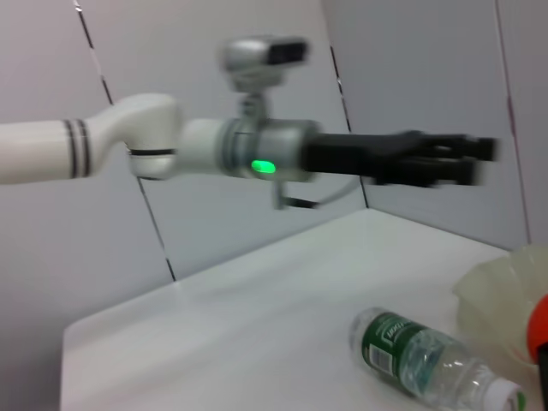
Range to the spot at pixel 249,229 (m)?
0.979 m

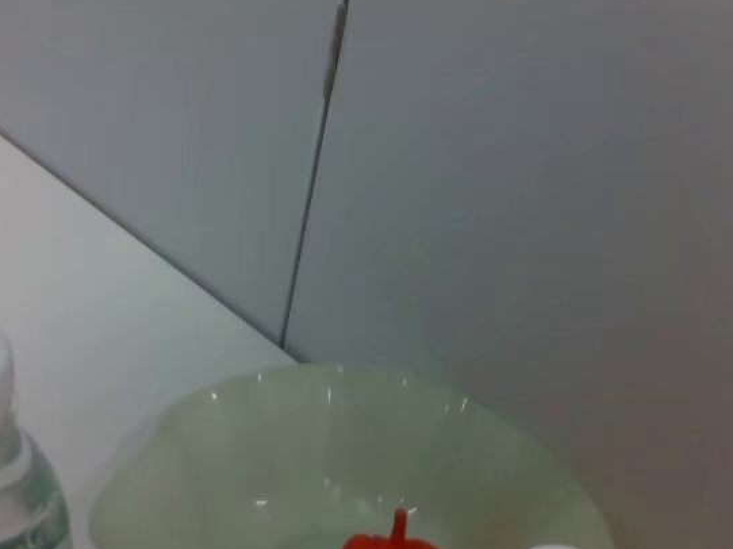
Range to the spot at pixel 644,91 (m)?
0.309 m

